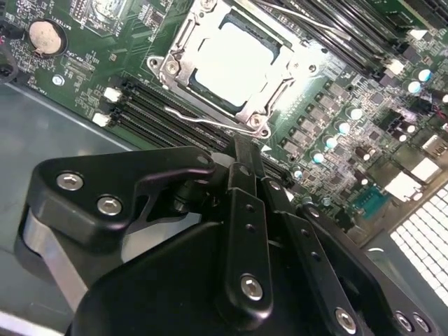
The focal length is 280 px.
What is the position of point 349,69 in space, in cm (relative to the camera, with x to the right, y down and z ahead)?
(9.0, -6.9, 19.5)

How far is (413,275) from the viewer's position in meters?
0.181

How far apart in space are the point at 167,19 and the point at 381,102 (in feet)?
0.540

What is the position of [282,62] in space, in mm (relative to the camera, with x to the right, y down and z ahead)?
(41, -70, 186)

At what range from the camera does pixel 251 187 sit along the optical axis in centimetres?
11.2

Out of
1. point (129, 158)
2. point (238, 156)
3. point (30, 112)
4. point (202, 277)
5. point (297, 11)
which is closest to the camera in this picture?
point (202, 277)

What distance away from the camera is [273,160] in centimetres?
22.6

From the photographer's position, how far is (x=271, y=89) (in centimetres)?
19.5

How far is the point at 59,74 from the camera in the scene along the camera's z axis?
0.197 metres

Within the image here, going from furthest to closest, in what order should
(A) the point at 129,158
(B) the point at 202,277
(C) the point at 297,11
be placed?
(C) the point at 297,11 > (A) the point at 129,158 > (B) the point at 202,277

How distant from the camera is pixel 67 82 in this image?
0.653 feet

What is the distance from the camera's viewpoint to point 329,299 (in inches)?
2.70

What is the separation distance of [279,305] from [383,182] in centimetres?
17.6

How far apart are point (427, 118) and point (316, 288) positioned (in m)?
0.200

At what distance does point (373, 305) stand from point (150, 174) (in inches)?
3.14

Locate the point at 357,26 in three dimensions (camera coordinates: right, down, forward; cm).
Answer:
(8.9, -9.2, 18.1)

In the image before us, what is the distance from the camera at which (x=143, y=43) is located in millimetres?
188

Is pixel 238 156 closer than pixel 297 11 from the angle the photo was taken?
Yes

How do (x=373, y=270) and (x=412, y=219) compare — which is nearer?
(x=373, y=270)

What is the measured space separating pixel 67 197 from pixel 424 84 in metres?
0.237

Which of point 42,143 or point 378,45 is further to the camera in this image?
point 42,143

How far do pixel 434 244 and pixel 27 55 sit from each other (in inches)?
11.95

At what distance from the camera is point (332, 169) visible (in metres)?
0.230
